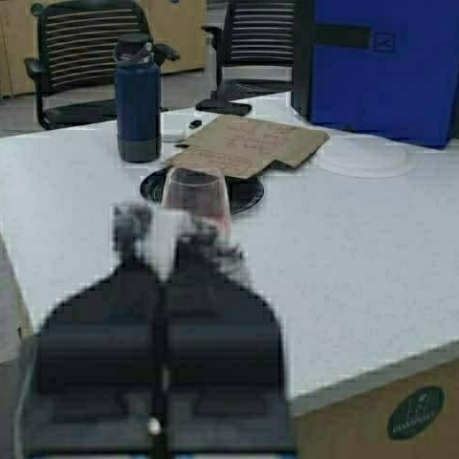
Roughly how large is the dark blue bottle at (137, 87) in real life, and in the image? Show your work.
Physical size ≈ 24.4 cm
Edges: (137, 33), (138, 162)
Size in the image = √((138 − 137)² + (162 − 33)²) = 129 px
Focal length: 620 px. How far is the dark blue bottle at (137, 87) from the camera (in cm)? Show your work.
Depth = focal length × physical size / size in the image = 620 × 24.4 / 129 = 117.3 cm
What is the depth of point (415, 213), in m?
1.025
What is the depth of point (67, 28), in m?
2.279
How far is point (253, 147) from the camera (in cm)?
122.9
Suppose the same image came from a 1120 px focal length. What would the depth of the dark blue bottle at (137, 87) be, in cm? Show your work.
Depth = focal length × physical size / size in the image = 1120 × 24.4 / 129 = 211.8 cm
